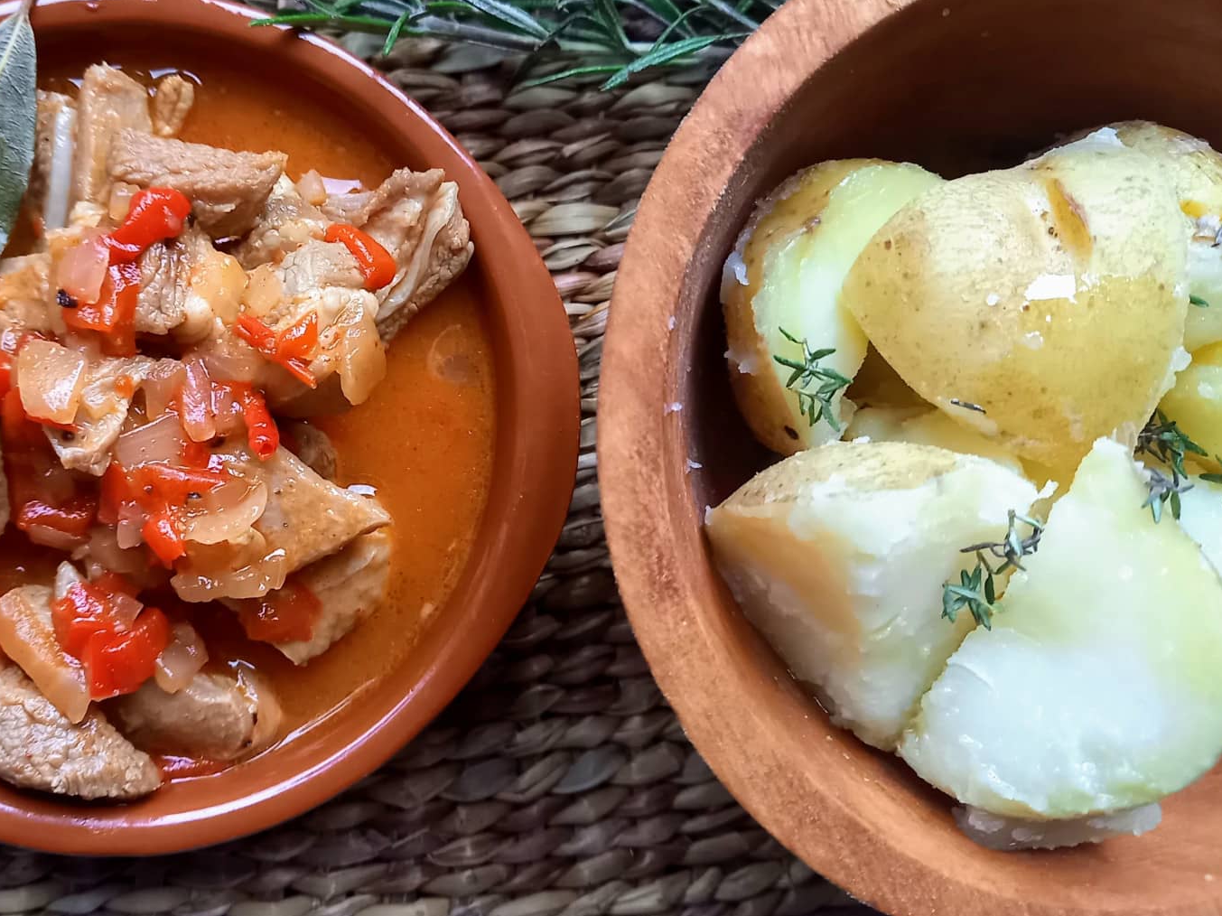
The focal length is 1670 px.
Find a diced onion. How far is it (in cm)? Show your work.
Position in the image: (38, 651)
Endpoints: (1, 596), (83, 719)
Apparent span = √((83 - 1)² + (719 - 596)²) = 148 px
Real span ≈ 2.5 cm
Depth = focal length × real span / apparent span = 1670 × 2.5 / 148 = 28.2 cm
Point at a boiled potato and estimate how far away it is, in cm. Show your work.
Position in the image: (1035, 296)
Endpoints: (868, 331), (1184, 265)
Apparent span = √((1184 - 868)² + (331 - 265)²) = 323 px
Real span ≈ 4.4 cm
Depth = focal length × real span / apparent span = 1670 × 4.4 / 323 = 22.7 cm
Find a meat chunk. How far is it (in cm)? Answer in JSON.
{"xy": [23, 726], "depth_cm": 27.5}
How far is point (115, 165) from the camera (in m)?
0.285
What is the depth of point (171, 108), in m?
0.300
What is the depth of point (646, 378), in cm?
23.0
